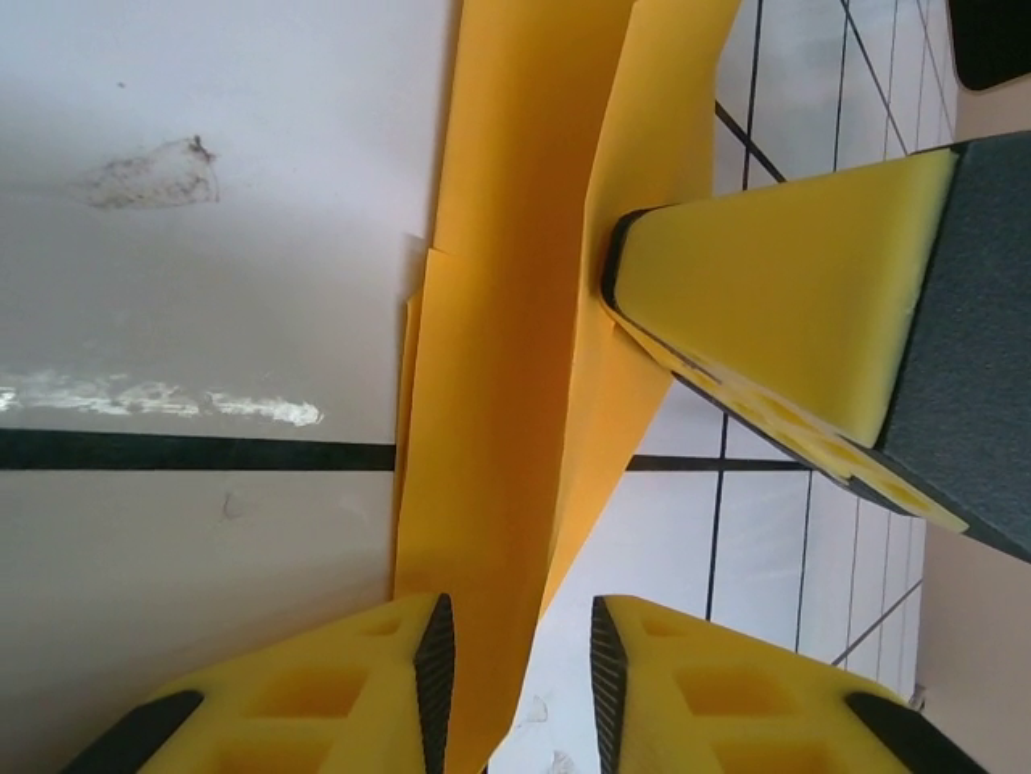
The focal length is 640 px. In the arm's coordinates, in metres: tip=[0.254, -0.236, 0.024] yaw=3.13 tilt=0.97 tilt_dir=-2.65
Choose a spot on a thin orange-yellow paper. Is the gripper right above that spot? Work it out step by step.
Thin orange-yellow paper: pixel (524, 426)
Where the gripper would land: (473, 607)
Gap right in the picture ≈ 0.008 m
Gap up in the picture ≈ 0.028 m
Picture right, in the arm's axes = (cos(yaw), sin(yaw)) = (cos(3.13), sin(3.13)) = (-1.000, 0.012)
Picture up, in the arm's axes = (-sin(yaw), cos(yaw)) = (-0.012, -1.000)
Move = gap right × picture right + gap up × picture up = 0.008 × (-1.000, 0.012) + 0.028 × (-0.012, -1.000) = (-0.008, -0.028) m
Target = tip + move = (0.254, -0.236) + (-0.008, -0.028) = (0.246, -0.264) m
Length of the move = √((-0.008)² + (-0.028)²) = 0.029 m
Lined up (within 0.02 m)? 0.029 ≥ 0.02, so no
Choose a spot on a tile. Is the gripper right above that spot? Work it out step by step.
Tile: pixel (757, 584)
Where the gripper would land: (473, 607)
Gap right in the picture ≈ 0.155 m
Gap up in the picture ≈ -0.042 m (as if seen from straight overhead; perspective puts the point's pixel above the landing spot)
Picture right, in the arm's axes = (cos(yaw), sin(yaw)) = (cos(3.13), sin(3.13)) = (-1.000, 0.012)
Picture up, in the arm's axes = (-sin(yaw), cos(yaw)) = (-0.012, -1.000)
Move = gap right × picture right + gap up × picture up = 0.155 × (-1.000, 0.012) + (-0.042) × (-0.012, -1.000) = (-0.154, 0.044) m
Target = tip + move = (0.254, -0.236) + (-0.154, 0.044) = (0.100, -0.192) m
Length of the move = √((-0.154)² + 0.044²) = 0.160 m
Lined up (within 0.02 m)? 0.160 ≥ 0.02, so no
